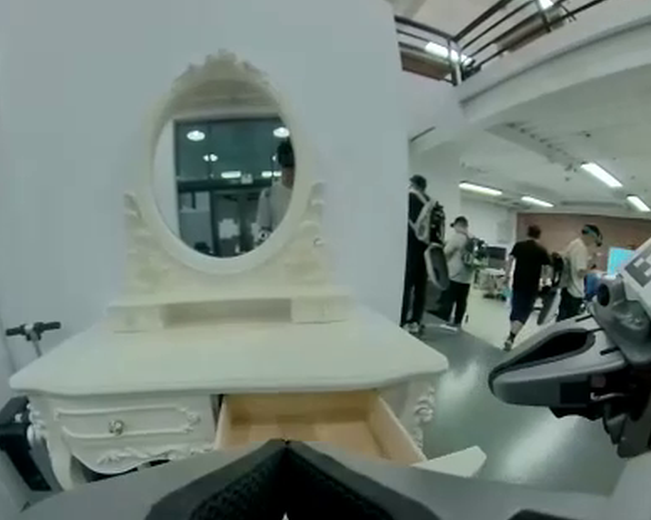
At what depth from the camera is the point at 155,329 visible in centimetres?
58.6

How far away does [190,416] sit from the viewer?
0.372 m

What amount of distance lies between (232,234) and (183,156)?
0.299m

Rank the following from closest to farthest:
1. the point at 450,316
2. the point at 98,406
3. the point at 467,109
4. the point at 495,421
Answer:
the point at 98,406 → the point at 495,421 → the point at 467,109 → the point at 450,316

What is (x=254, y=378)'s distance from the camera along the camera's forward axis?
0.392 m

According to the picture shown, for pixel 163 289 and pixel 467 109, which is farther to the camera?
pixel 467 109

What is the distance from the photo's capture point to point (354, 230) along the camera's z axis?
87.8 cm

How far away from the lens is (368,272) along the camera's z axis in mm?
905

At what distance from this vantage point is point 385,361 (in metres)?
0.477

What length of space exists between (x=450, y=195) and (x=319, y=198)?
419.2 cm

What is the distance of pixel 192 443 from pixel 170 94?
0.952 m

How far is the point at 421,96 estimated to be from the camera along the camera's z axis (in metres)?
2.938

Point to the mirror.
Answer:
(225, 182)

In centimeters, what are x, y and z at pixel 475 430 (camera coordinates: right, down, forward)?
(97.1, 98.2, 124.9)

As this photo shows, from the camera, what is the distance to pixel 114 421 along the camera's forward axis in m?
0.314

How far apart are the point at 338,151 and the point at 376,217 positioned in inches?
9.99

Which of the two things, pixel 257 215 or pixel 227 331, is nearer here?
pixel 227 331

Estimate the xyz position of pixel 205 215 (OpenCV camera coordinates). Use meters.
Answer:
(-0.375, -0.154, 0.761)
